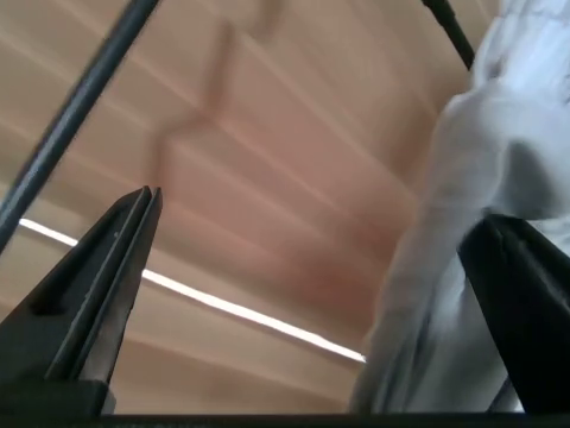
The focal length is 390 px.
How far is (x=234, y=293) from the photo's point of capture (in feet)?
2.360

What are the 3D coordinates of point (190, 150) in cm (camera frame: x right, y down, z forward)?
(-15.4, -10.4, 62.4)

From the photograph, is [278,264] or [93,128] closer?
[93,128]

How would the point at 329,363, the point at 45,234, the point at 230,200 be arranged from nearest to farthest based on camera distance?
1. the point at 45,234
2. the point at 230,200
3. the point at 329,363

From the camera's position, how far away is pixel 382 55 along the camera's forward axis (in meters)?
0.840

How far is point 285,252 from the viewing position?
0.789m

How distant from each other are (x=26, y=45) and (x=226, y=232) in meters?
0.397

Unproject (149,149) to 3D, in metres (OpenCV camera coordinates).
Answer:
(-0.207, -0.099, 0.580)

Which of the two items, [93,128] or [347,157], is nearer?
[93,128]

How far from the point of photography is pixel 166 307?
638mm

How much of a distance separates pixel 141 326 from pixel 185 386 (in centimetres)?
15.2

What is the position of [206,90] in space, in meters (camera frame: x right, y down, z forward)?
(-0.129, -0.199, 0.623)

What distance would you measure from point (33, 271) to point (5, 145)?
0.169 metres

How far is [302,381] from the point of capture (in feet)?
2.963

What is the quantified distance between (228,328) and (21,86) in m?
0.504

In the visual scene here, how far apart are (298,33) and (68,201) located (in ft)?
1.587

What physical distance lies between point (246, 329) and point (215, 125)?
389mm

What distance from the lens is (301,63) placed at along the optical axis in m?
0.723

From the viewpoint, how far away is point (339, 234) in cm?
87.3

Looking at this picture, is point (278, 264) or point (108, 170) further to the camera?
point (278, 264)

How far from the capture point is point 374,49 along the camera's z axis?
822 millimetres

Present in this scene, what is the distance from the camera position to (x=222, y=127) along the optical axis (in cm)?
65.6

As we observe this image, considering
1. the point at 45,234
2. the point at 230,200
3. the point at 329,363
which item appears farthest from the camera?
the point at 329,363
